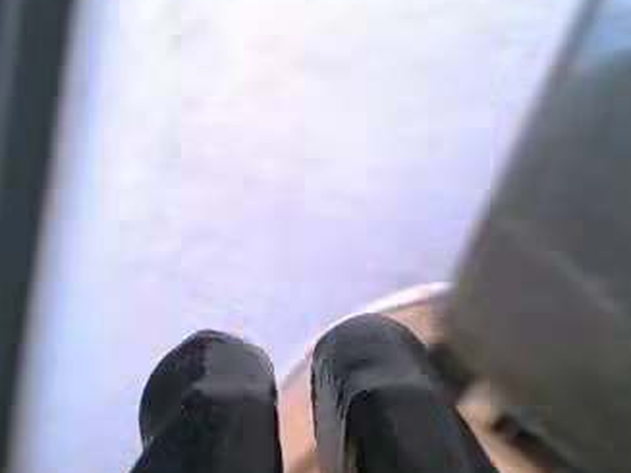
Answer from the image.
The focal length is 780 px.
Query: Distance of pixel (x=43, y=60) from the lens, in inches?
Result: around 21.0 in
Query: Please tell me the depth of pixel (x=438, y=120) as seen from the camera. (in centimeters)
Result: around 43.3 cm
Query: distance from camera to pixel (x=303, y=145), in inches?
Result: around 18.5 in
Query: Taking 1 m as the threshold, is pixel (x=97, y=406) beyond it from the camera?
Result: nope
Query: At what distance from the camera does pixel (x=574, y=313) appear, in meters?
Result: around 0.239 m
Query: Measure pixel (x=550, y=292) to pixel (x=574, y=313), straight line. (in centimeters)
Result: around 0.9 cm
